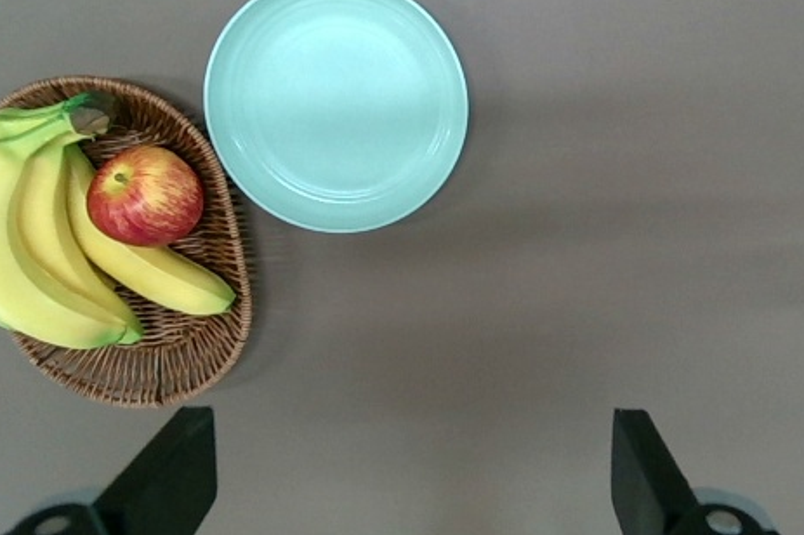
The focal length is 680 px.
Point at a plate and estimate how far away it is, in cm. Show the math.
Position in the image: (336, 92)
Opposite edges: (205, 103), (467, 103)
Apparent size = 467 − 205 = 262 px
Actual size ≈ 19.8 cm
Depth = focal length × actual size / apparent size = 680 × 19.8 / 262 = 51.4 cm
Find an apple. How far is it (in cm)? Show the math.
Position in the image: (146, 191)
Opposite edges: (144, 145), (144, 245)
Apparent size = 245 − 145 = 100 px
Actual size ≈ 7.4 cm
Depth = focal length × actual size / apparent size = 680 × 7.4 / 100 = 50.3 cm
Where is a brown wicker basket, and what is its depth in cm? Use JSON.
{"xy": [184, 351], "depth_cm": 57.5}
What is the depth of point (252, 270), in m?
0.570
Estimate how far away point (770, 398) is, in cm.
60.6
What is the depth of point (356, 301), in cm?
57.8
